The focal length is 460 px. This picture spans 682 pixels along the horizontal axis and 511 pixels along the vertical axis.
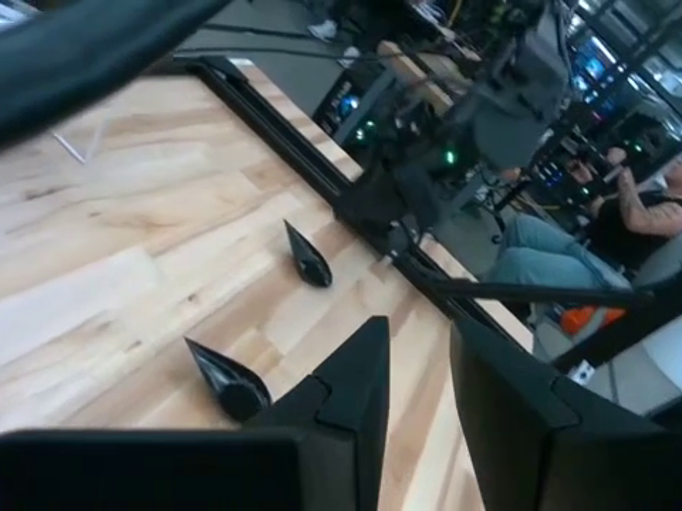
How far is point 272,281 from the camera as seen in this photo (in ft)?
1.778

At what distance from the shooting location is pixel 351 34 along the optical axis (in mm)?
4309

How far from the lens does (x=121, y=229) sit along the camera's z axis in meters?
0.467

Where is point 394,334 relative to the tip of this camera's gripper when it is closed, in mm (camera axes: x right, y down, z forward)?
(52, 85, 502)

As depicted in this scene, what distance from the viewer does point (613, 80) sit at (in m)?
3.022

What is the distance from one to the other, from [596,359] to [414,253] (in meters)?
0.314

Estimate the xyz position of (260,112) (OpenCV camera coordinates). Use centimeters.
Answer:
(-13.0, -23.5, 77.4)

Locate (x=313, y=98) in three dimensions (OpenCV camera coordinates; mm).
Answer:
(-192, -1125, 3340)

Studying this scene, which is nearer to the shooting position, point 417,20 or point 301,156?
point 301,156

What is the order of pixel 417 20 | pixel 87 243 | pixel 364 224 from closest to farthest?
pixel 87 243 → pixel 364 224 → pixel 417 20

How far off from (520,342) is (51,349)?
26.60 inches

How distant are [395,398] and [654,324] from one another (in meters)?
0.369

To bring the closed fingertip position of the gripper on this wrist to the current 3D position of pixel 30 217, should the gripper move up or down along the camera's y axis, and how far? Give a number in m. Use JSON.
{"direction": "up", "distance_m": 0.053}

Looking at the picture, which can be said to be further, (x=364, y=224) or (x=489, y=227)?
(x=489, y=227)

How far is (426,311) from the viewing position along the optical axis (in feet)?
2.278

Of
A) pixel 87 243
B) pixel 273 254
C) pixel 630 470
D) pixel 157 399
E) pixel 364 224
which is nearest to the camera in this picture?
pixel 630 470

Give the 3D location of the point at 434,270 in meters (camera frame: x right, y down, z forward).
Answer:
(0.154, 0.025, 0.748)

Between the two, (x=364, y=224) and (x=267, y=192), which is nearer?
(x=267, y=192)

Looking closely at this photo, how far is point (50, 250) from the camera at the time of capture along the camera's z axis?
409mm

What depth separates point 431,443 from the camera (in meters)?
0.511

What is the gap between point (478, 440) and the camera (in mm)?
84

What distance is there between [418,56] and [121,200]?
1.963 m

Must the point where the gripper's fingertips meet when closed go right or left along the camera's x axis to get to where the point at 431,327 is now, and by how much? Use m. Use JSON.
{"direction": "right", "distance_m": 0.114}

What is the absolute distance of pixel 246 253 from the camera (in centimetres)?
54.8

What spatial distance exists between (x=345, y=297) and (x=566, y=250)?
188.0cm

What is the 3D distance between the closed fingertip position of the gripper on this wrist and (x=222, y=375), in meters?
0.328
